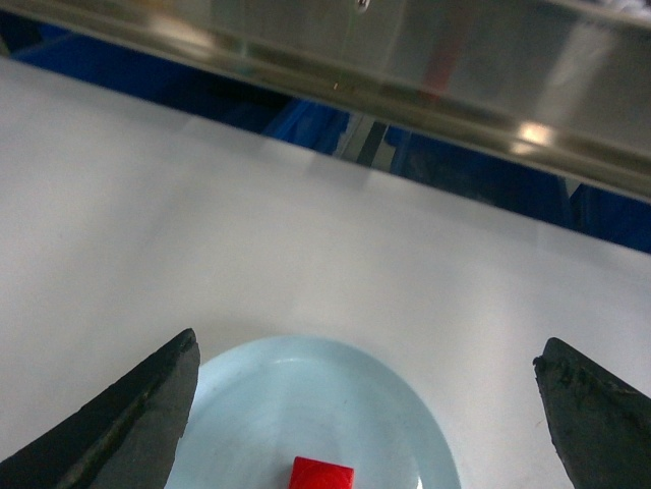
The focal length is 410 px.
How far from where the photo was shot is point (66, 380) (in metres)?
0.252

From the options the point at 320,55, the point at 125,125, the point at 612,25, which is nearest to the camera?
the point at 612,25

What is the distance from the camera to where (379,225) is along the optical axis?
0.350 m

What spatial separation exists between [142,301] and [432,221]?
243 millimetres

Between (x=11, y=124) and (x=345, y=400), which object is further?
(x=11, y=124)

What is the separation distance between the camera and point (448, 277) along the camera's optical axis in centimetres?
32.8

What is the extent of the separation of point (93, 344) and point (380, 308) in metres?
0.199

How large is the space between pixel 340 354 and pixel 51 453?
0.211 metres

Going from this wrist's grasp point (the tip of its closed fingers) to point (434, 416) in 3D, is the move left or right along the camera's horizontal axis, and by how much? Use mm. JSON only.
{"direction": "right", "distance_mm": 58}

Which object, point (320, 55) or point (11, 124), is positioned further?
point (11, 124)

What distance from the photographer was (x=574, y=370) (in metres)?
0.086

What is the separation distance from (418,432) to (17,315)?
27.4 centimetres

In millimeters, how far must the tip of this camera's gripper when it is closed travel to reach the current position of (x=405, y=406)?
173

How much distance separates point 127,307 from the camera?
0.283 meters

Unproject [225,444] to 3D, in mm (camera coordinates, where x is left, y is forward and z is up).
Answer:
(63, 237, -112)

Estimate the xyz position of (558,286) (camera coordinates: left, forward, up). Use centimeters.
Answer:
(-19.0, 33.7, -2.8)

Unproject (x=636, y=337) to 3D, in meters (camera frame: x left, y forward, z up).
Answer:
(-0.241, 0.318, -0.067)

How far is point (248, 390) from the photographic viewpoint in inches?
10.03

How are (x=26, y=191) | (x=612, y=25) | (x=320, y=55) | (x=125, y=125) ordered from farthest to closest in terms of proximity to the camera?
1. (x=125, y=125)
2. (x=26, y=191)
3. (x=320, y=55)
4. (x=612, y=25)

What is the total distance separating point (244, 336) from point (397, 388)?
10.8cm

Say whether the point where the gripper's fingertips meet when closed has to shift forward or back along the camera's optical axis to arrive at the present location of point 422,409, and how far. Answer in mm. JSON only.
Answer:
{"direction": "forward", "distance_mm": 146}

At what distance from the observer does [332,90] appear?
0.977 feet

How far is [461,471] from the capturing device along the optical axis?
244 mm

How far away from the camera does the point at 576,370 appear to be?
0.086m

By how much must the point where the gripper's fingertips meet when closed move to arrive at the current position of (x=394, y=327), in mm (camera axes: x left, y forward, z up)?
(-37, 195, -31)

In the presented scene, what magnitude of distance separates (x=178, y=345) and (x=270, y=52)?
25.8 centimetres

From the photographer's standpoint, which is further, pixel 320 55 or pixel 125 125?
pixel 125 125
